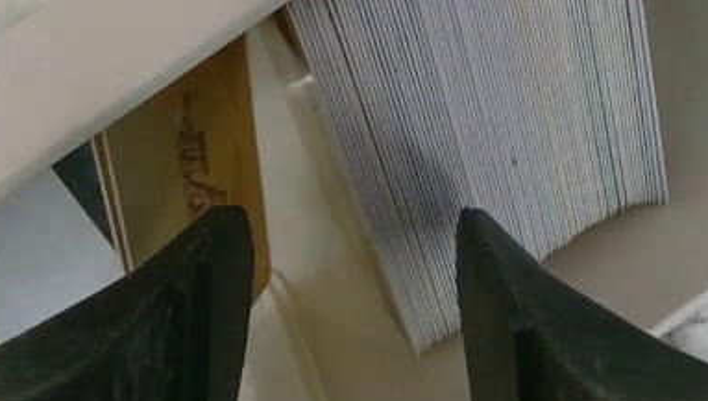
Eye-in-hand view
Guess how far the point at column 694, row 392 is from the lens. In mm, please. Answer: 68mm.
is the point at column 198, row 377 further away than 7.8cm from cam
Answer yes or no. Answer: Yes.
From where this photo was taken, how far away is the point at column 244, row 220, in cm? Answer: 14.1cm.
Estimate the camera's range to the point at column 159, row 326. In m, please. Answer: 0.093m.
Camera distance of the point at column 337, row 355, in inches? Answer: 7.1in.
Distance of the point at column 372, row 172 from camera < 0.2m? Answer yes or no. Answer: Yes.
